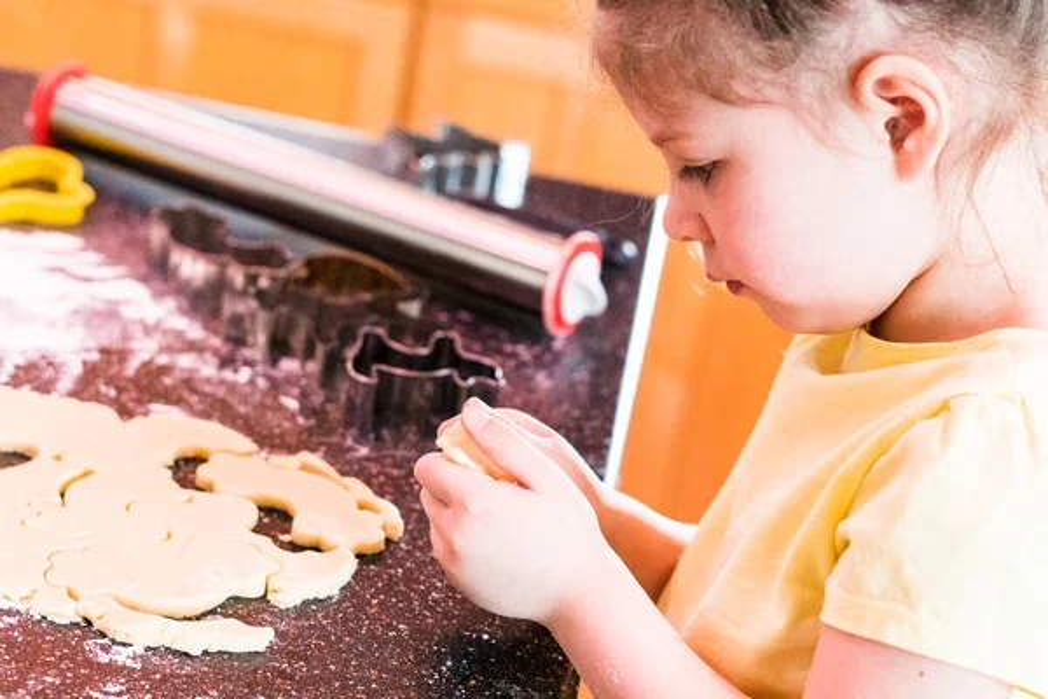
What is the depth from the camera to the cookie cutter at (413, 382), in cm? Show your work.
Edge pixels: (342, 383), (504, 383)
Physical span parallel to the image plane ~ 12.3 cm
Span in pixels = 504 - 342 = 162 px
Focal length ~ 1310 px
Depth = focal length * physical span / span in pixels = 1310 * 12.3 / 162 = 99.5 cm
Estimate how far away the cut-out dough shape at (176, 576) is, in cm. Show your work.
Edge pixels: (49, 583), (279, 566)
Physical span parallel to the image plane ~ 12.5 cm
Span in pixels = sqrt((279 - 49)**2 + (583 - 566)**2) = 231 px
Depth = focal length * physical span / span in pixels = 1310 * 12.5 / 231 = 70.9 cm
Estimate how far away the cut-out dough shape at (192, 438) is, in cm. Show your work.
Edge pixels: (126, 425), (258, 451)
Physical span parallel to the image plane ~ 9.0 cm
Span in pixels = sqrt((258 - 126)**2 + (451 - 425)**2) = 135 px
Depth = focal length * physical span / span in pixels = 1310 * 9.0 / 135 = 87.3 cm
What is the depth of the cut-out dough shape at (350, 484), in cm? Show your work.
Edge pixels: (276, 454), (402, 536)
Physical span parallel to the image plane ~ 9.9 cm
Span in pixels = sqrt((402 - 276)**2 + (536 - 454)**2) = 150 px
Depth = focal length * physical span / span in pixels = 1310 * 9.9 / 150 = 86.5 cm
